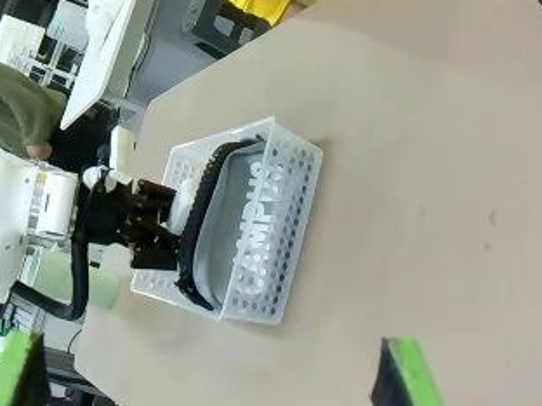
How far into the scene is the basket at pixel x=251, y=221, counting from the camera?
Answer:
Depth: 25.3 in.
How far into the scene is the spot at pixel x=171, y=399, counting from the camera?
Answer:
Depth: 31.7 in.
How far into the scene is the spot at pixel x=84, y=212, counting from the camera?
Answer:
Depth: 28.3 in.
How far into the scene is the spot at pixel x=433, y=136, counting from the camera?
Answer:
Depth: 21.3 in.
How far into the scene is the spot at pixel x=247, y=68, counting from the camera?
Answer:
Depth: 37.0 in.
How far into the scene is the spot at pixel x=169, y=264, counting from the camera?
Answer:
Depth: 29.7 in.
